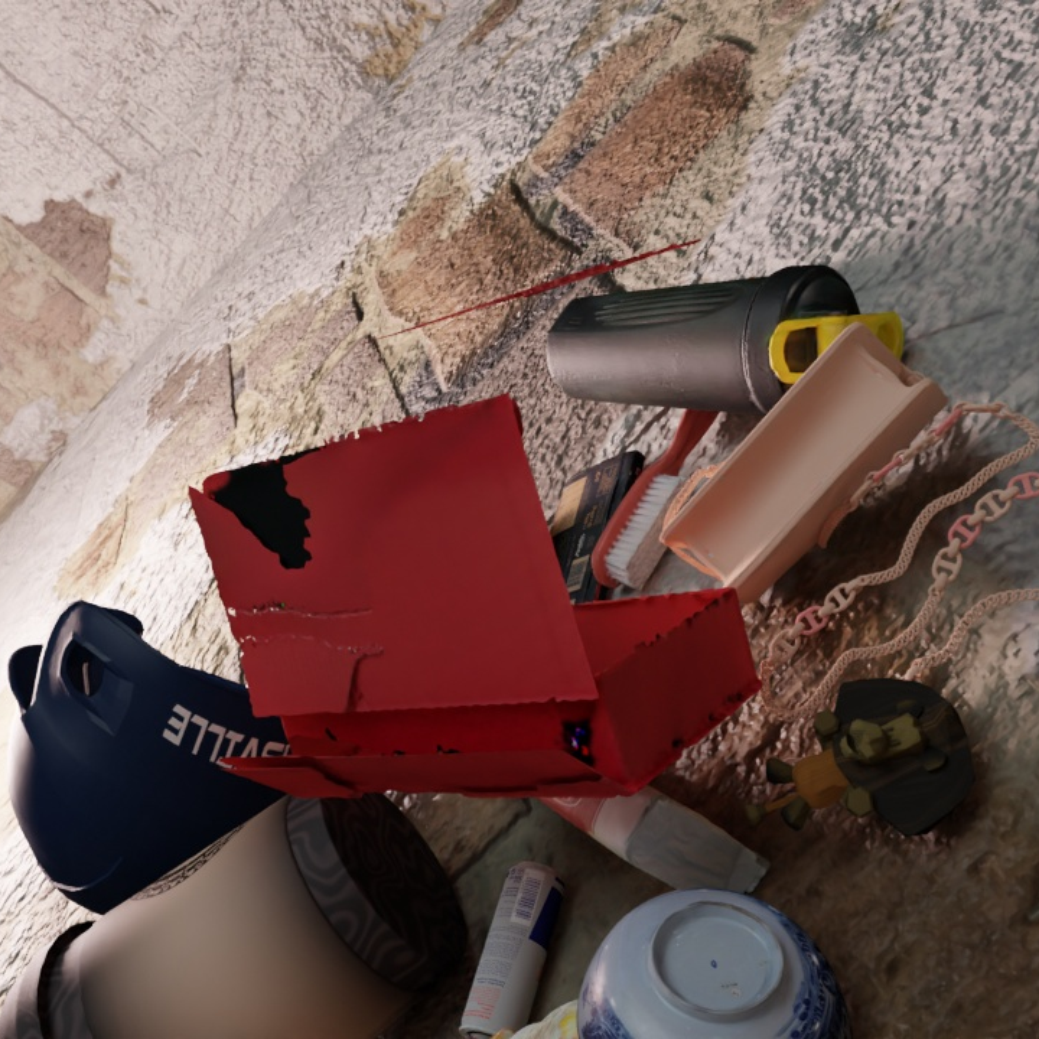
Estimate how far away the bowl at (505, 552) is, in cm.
93.6
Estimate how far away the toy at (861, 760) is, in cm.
58.1
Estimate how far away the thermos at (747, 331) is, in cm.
83.7
